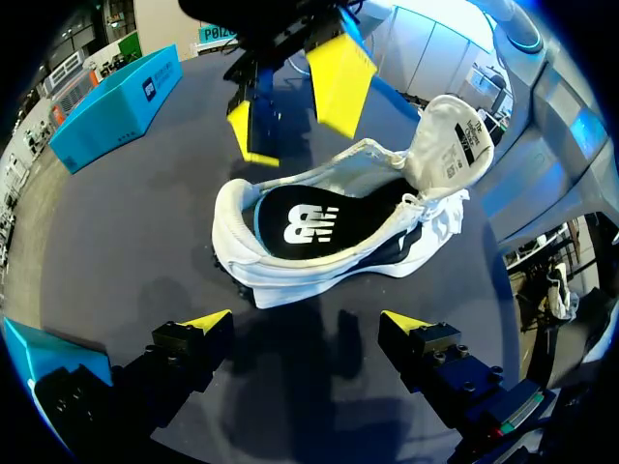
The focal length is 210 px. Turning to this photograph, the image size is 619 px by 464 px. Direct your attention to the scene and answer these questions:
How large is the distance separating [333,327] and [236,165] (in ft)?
0.78

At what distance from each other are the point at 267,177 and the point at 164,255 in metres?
0.16

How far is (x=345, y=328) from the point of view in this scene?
18.9 cm

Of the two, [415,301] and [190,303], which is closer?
[190,303]

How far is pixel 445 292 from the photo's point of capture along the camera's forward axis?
0.21 meters

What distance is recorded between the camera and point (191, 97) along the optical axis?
0.35 meters

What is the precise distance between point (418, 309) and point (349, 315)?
0.281 ft

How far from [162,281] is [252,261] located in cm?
15.8

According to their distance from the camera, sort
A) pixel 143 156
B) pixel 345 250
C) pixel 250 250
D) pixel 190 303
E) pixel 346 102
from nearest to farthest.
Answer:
pixel 346 102
pixel 250 250
pixel 345 250
pixel 190 303
pixel 143 156

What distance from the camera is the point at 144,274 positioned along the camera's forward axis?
18.6cm

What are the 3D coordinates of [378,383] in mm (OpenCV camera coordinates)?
(74, 154, 165)

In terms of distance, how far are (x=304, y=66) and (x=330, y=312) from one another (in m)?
0.64

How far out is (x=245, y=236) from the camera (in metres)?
0.10

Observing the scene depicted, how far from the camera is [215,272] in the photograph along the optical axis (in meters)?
0.20

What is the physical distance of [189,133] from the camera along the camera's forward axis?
0.943ft

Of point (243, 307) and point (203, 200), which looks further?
point (203, 200)

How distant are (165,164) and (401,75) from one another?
2.60m

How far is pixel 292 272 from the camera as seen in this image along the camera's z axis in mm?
128

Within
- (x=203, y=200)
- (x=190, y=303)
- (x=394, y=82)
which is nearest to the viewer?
(x=190, y=303)

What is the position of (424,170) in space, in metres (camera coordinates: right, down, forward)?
(0.095, -0.054, 0.141)

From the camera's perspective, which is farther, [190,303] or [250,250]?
[190,303]

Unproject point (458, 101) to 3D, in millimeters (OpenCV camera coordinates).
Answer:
(105, -94, 88)

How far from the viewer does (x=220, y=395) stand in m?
0.14
